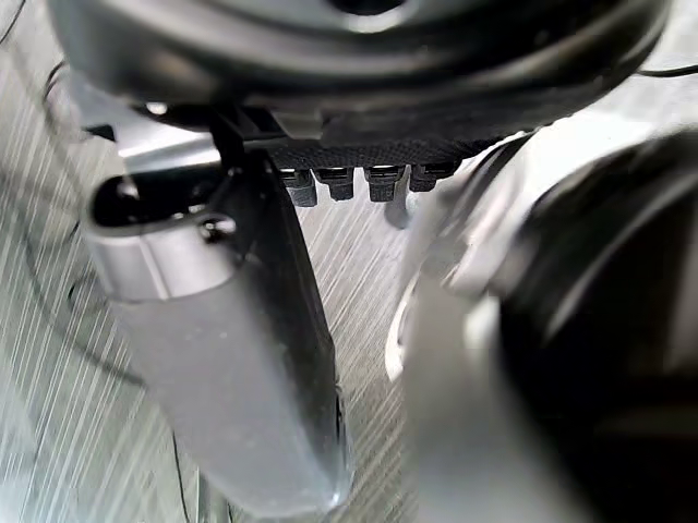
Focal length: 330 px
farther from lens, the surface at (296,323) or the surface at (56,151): the surface at (56,151)
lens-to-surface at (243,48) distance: 1.5 inches
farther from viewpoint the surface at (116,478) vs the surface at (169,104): the surface at (116,478)
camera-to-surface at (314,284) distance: 2.9 inches
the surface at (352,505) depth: 29.1 inches
